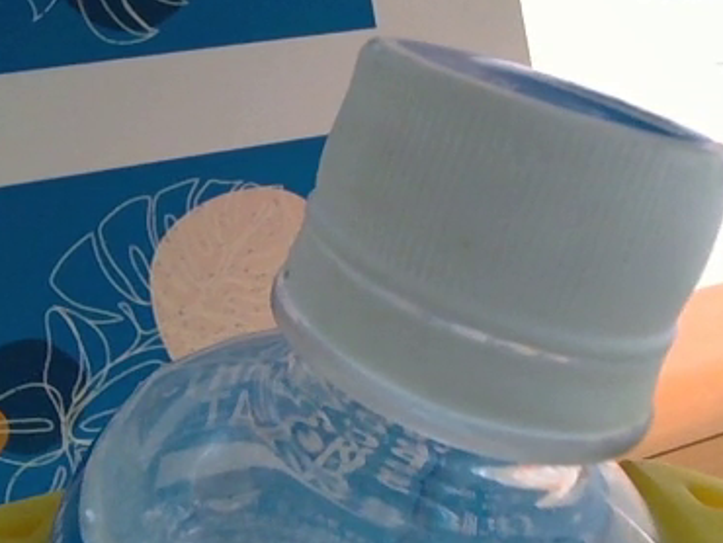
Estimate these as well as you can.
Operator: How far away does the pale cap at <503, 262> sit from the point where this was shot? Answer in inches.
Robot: 2.7 inches
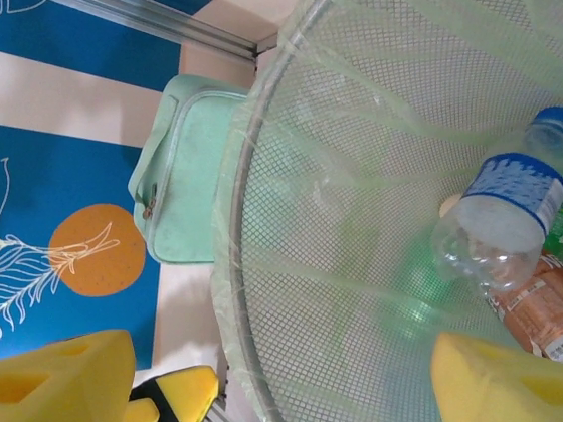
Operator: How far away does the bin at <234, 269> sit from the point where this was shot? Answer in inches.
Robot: 9.7 inches
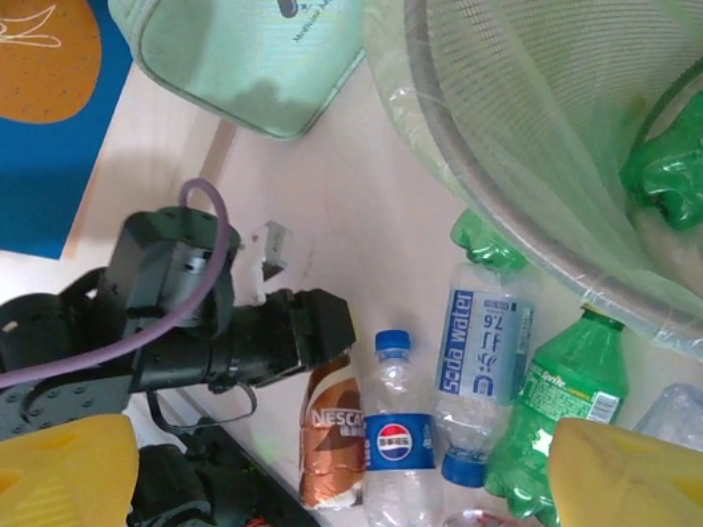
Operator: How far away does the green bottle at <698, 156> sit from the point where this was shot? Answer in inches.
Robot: 12.7 inches
